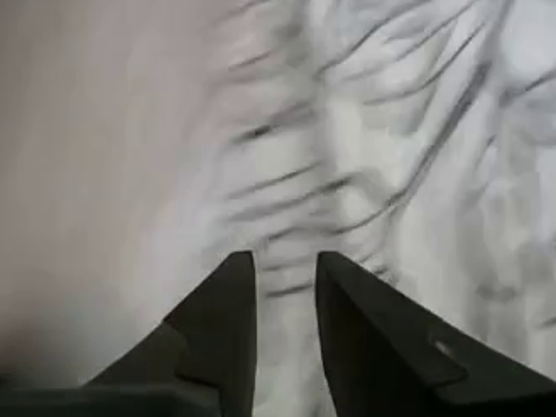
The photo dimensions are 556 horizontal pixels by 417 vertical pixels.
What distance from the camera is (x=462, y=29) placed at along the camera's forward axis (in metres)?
0.165

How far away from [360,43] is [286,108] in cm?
3.1

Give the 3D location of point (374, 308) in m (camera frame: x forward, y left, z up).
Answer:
(0.081, -0.014, -0.014)

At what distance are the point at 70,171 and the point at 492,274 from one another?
5.83 inches

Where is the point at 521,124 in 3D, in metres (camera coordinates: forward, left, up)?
(0.160, -0.069, 0.024)

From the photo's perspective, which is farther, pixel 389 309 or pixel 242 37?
pixel 242 37

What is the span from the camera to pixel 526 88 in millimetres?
160

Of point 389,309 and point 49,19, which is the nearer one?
point 389,309

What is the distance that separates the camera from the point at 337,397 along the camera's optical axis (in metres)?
0.091

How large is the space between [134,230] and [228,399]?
141 mm

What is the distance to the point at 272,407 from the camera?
0.575 feet

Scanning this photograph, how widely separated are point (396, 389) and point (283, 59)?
135 mm

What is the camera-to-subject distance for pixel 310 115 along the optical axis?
6.99 inches

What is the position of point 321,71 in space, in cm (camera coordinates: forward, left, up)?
(17.7, -1.4, 4.4)

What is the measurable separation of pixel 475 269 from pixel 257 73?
9.1 cm

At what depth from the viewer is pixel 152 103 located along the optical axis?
19.3 cm

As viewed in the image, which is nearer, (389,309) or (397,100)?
(389,309)

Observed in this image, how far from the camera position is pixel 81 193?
0.654 ft

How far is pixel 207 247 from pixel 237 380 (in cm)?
11.9

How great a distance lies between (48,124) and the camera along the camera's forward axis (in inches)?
8.05

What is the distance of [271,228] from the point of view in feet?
0.591
